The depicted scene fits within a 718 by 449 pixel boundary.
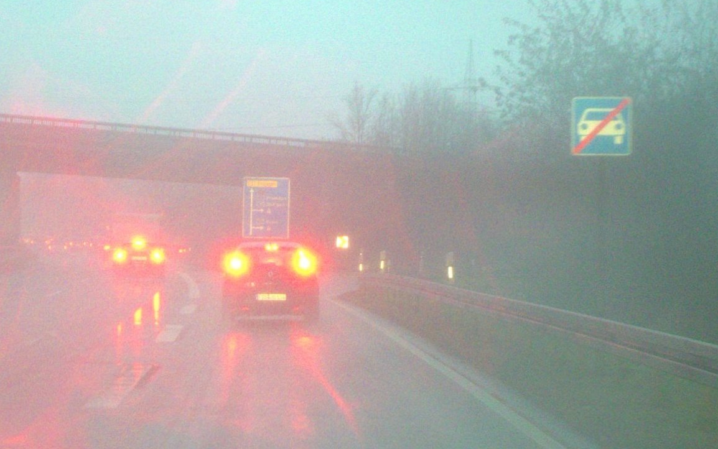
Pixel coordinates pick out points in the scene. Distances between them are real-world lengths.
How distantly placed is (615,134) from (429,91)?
1950 mm

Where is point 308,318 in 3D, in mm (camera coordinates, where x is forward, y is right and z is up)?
(35559, -842, -1554)

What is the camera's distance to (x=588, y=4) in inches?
861

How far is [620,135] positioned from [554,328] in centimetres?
208

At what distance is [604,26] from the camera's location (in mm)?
21868

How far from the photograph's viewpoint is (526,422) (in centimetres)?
2191

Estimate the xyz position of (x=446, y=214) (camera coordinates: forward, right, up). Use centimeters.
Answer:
(2203, 90, 10)

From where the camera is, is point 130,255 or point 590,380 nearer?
point 590,380

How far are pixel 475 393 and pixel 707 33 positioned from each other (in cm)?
434

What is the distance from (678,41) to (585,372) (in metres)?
3.49

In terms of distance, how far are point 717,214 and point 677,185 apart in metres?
0.49

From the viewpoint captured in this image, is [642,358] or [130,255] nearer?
[642,358]

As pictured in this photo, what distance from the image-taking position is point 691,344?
21.8 meters

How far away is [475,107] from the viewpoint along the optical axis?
21999mm

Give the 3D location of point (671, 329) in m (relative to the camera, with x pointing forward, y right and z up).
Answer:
(21.84, 3.19, -1.07)

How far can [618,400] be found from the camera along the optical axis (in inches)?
859

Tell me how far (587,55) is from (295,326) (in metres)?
14.3

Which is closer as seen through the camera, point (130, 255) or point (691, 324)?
point (691, 324)

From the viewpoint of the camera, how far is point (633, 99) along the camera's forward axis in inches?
862

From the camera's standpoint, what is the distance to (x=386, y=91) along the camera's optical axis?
22025 millimetres

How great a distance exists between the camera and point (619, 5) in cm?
2181
